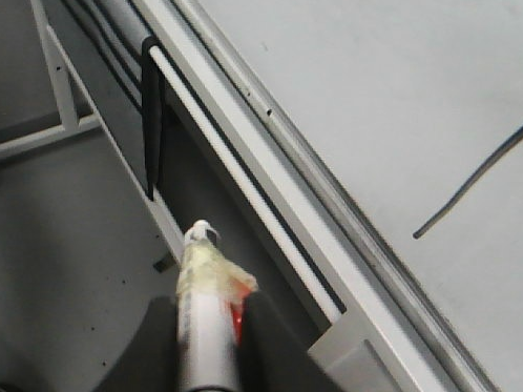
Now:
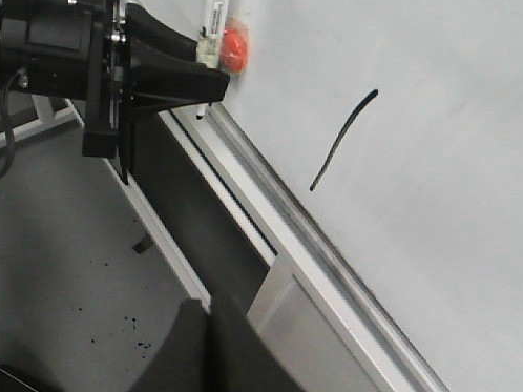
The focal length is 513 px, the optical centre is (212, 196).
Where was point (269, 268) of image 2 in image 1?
[330, 324]
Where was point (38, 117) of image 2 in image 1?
[61, 122]
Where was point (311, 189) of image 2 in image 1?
[416, 236]
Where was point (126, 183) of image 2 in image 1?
[151, 199]
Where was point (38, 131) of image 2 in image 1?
[60, 138]
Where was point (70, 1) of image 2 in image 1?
moved
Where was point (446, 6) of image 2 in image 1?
out of view
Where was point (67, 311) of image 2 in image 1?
[79, 331]
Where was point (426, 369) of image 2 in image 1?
out of view
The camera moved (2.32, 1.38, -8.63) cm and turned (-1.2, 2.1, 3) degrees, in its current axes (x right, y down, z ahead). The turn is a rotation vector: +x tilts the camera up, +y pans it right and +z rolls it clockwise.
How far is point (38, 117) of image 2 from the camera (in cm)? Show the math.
Same point in image 1: (61, 122)
Lens distortion: small
With the camera's turn undone = (61, 122) rotated by (1.2, -2.1, -3) degrees = (36, 119)
Disparity in x = 36 − 38 = -2 px, too small to triangulate
Depth by eye ≈ 128.2 cm
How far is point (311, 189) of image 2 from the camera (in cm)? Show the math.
Same point in image 1: (416, 236)
Lens distortion: small
With the camera's turn undone = (416, 236) rotated by (1.2, -2.1, -3) degrees = (396, 215)
Disparity in x = 396 − 311 = 85 px
Pixels from centre = 396 − 212 = 184 px
Depth = (focal length × move right − pixels from centre × move ahead) ÷ disparity = (513 × 2.32 − 184 × (-8.63)) ÷ 85 = (1190.16 − (-1587.92)) ÷ 85 = 2778.08 ÷ 85 = 32.7 cm
